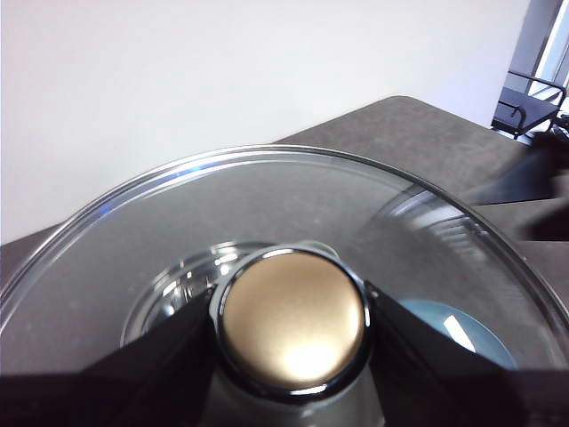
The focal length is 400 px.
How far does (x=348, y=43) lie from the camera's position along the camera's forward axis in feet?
3.136

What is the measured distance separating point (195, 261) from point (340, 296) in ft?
0.410

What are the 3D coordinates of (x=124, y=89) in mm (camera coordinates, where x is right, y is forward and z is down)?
(-285, 695, -213)

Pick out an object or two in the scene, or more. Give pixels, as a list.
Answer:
- glass lid [267,205]

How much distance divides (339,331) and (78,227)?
0.151 metres

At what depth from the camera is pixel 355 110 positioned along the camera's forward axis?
108.8 centimetres

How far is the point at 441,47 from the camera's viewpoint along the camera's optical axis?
3.934 ft

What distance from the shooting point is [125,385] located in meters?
0.072

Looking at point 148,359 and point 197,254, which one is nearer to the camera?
point 148,359

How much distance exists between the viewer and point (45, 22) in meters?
0.575

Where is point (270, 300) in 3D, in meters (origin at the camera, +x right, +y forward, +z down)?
(-0.005, 0.101, 0.022)

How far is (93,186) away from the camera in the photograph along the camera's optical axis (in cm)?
75.4

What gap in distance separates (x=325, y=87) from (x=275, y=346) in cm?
95.8

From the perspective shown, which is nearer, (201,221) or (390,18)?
(201,221)

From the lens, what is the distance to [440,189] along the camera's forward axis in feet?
0.701

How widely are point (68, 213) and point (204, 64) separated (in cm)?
37.4

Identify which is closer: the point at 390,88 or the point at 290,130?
the point at 290,130

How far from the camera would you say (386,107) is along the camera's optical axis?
1105 mm
